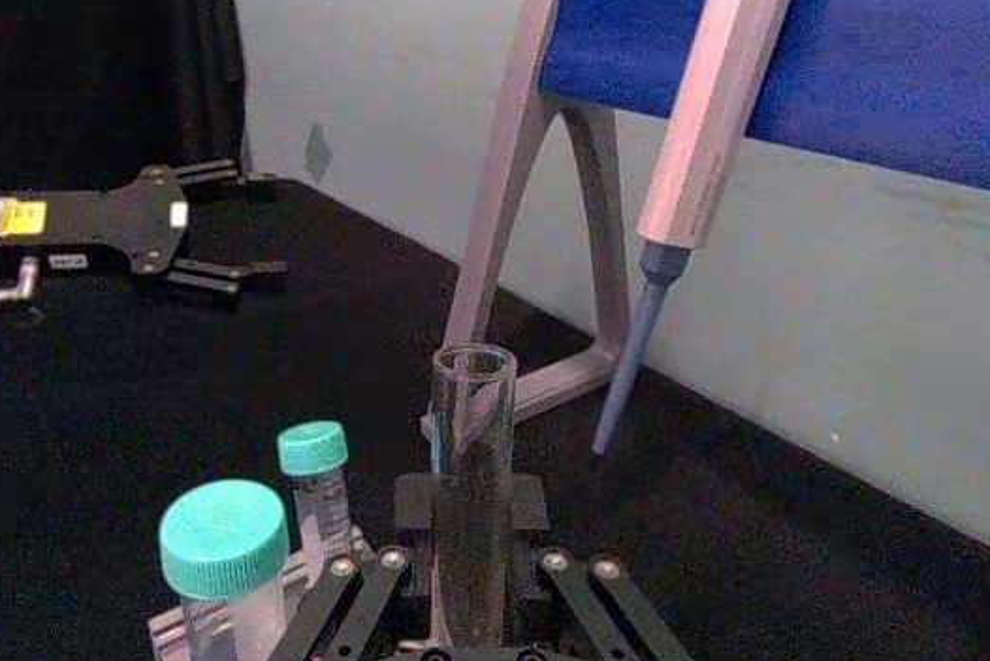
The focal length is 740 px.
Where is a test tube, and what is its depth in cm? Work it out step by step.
Pixel: (462, 496)
Opposite edges: (434, 494), (509, 497)
Span in pixels = sqrt((509 - 434)**2 + (497 - 494)**2) = 75 px
Real span ~ 1.5 cm
Depth = focal length * real span / span in pixels = 740 * 1.5 / 75 = 14.8 cm
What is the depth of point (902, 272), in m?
0.37
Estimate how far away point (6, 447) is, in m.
0.44
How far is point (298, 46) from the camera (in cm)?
84.8
